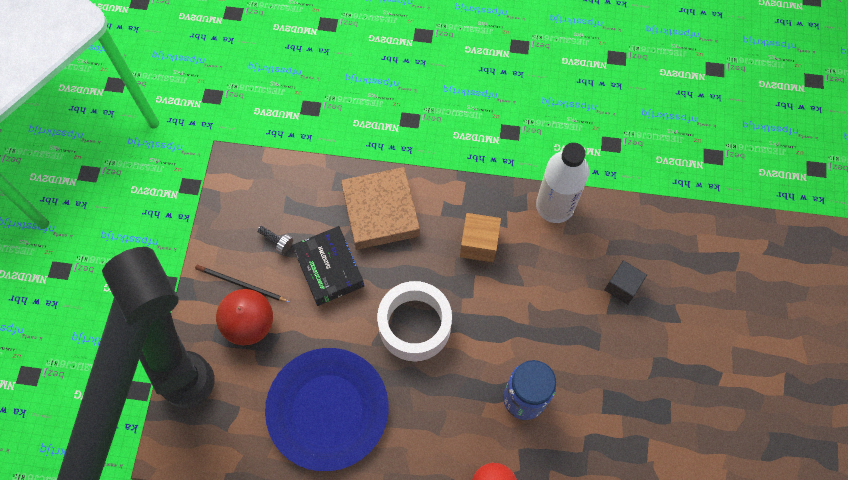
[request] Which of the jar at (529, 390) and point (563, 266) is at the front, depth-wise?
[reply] The jar at (529, 390).
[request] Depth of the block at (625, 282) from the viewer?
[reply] 4.1 feet.
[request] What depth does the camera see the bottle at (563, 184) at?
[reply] 4.0 feet.
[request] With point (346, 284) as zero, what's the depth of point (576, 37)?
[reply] 4.0 feet.
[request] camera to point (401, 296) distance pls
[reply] 4.1 feet.
